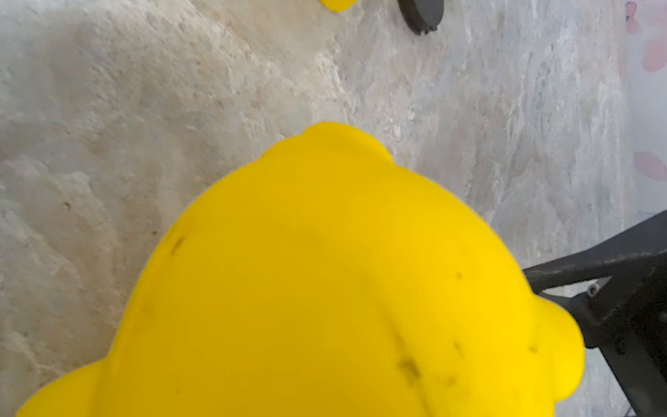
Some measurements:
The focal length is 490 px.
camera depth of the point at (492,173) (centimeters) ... 32.0
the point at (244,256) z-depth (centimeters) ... 7.9
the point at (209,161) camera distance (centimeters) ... 16.1
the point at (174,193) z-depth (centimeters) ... 15.0
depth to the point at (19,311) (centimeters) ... 11.5
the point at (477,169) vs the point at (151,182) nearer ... point at (151,182)
